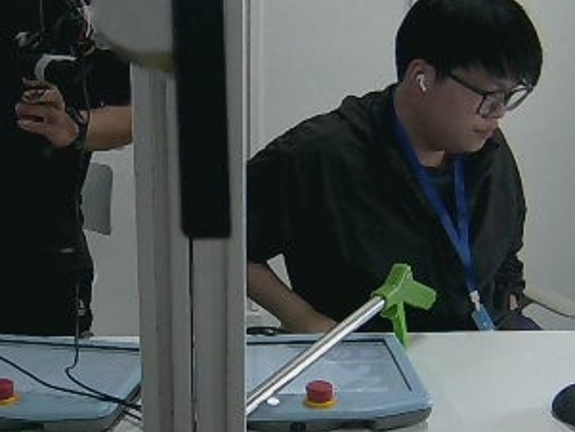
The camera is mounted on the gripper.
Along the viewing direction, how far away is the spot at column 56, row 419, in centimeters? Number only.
91.6

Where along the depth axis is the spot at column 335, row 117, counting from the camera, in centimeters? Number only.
141.3

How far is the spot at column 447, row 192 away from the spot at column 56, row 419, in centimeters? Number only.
72.2

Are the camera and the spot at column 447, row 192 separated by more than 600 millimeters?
Yes.

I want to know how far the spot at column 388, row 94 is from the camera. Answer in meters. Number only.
1.385

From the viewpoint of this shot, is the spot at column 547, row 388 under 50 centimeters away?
No.

